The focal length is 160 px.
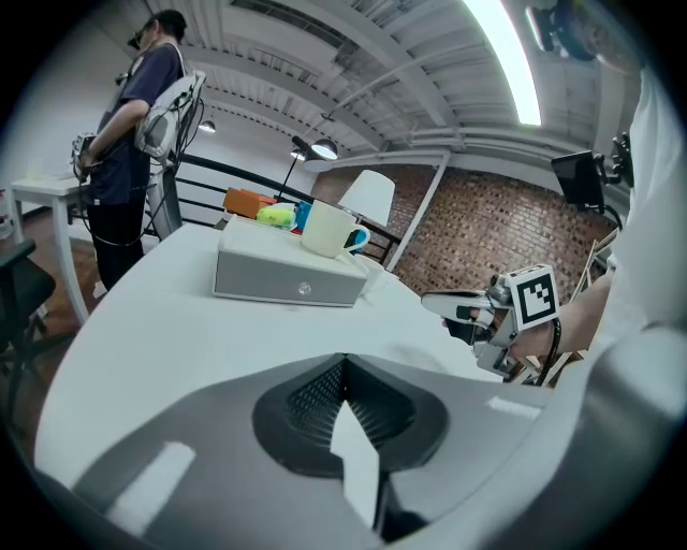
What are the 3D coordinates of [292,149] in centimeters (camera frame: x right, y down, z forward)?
(-156.4, -387.6, 418.0)

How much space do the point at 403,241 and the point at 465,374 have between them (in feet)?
7.841

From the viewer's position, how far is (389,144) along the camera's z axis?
308.1 centimetres

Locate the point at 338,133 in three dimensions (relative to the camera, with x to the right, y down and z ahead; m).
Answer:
(-0.114, -3.743, 3.502)

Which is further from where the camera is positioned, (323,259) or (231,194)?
(231,194)

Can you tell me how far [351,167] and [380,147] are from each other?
1.177m

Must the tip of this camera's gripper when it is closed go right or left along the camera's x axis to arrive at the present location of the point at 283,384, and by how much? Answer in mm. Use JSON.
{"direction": "left", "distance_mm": 34}

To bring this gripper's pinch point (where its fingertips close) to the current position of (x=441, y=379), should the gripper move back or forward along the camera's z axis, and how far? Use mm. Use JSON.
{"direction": "back", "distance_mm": 48}

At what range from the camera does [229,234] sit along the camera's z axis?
182mm

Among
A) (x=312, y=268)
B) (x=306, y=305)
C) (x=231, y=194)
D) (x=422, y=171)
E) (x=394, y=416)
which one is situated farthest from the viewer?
(x=422, y=171)

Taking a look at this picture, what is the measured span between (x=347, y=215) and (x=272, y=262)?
0.149 metres

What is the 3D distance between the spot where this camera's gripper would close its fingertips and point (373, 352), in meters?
0.137

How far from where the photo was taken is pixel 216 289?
0.178m

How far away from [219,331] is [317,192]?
610.9 centimetres

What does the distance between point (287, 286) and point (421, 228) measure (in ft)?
8.222

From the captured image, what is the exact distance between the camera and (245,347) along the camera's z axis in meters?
0.147

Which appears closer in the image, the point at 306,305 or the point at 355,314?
the point at 306,305

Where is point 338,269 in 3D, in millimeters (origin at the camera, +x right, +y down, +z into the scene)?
(-7, -9, 269)

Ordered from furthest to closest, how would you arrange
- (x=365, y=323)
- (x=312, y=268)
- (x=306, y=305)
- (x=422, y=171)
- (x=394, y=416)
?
(x=422, y=171) → (x=365, y=323) → (x=306, y=305) → (x=312, y=268) → (x=394, y=416)

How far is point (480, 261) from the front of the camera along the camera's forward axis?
1576mm

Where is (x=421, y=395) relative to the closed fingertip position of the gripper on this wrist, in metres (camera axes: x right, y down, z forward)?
(0.023, -0.005, -0.058)

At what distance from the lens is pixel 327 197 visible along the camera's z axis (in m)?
4.749

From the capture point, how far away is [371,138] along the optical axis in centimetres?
288.2

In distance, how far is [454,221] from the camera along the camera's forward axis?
187.5cm

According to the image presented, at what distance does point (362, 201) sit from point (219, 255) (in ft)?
1.696

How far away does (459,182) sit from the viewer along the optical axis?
6.017ft
